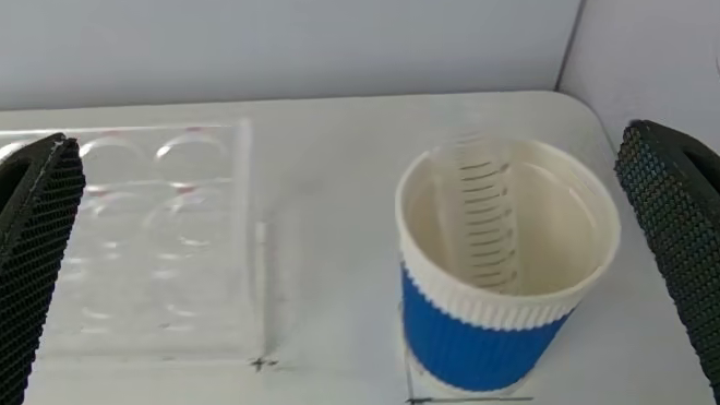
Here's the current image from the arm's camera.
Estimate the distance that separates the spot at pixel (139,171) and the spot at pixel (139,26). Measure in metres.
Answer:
0.140
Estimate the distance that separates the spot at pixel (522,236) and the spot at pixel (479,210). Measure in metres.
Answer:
0.020
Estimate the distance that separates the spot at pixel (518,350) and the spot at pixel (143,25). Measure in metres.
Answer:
0.274
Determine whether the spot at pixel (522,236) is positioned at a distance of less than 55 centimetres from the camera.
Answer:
Yes
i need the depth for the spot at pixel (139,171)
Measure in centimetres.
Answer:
29.4
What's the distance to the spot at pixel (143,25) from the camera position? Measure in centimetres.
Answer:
39.8
